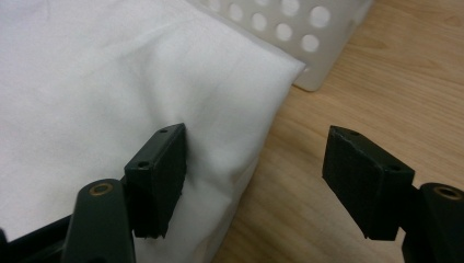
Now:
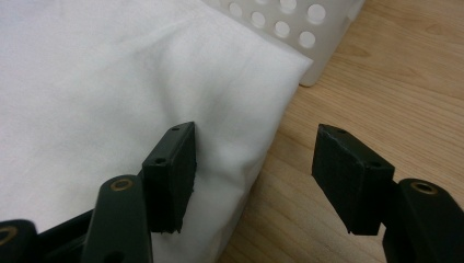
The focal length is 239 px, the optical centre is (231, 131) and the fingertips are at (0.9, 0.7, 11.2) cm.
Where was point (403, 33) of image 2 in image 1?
[421, 25]
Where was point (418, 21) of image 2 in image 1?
[436, 13]
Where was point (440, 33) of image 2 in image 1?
[459, 24]
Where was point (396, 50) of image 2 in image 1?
[414, 42]
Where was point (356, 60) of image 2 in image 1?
[372, 52]
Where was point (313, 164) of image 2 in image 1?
[324, 167]
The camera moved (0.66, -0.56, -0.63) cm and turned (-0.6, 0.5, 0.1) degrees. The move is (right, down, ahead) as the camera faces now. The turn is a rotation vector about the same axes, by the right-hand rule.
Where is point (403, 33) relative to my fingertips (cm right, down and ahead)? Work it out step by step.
In image 1: (421, 25)
Lens distortion: small
Without the rotation = (421, 25) rotated by (0.6, -0.5, -0.1) degrees = (418, 22)
Shift in x = 418 − 403 = 15 px
Pixels from centre = 418 − 231 = 187 px
Depth = (focal length × move right − pixels from centre × move ahead) / shift = (239 × 0.66 − 187 × (-0.63)) / 15 = (157.74 − (-117.81)) / 15 = 275.55 / 15 = 18.4 cm
Right of the camera ≈ 13.4 cm
Down from the camera ≈ -7.6 cm
Offset = (right, down, depth) − fingertips = (13.4, -7.6, 18.4) − (0.9, 0.7, 11.2) = (12.5, -8.3, 7.2) cm
Between the fingers? no
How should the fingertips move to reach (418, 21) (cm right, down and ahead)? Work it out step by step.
In image 1: (436, 13)
Lens distortion: small
Without the rotation = (436, 13) rotated by (0.6, -0.5, -0.1) degrees = (433, 10)
Shift in x = 433 − 418 = 15 px
Pixels from centre = 433 − 231 = 202 px
Depth = (focal length × move right − pixels from centre × move ahead) / shift = (239 × 0.66 − 202 × (-0.63)) / 15 = (157.74 − (-127.26)) / 15 = 285 / 15 = 19.0 cm
Right of the camera = (x − centre x) × depth / focal length = (418 − 231) × 19.0 / 239 = 14.9 cm
Down from the camera = (y − centre y) × depth / focal length = (21 − 131) × 19.0 / 239 = -8.7 cm
Offset = (right, down, depth) − fingertips = (14.9, -8.7, 19.0) − (0.9, 0.7, 11.2) = (14.0, -9.4, 7.8) cm
Between the fingers? no
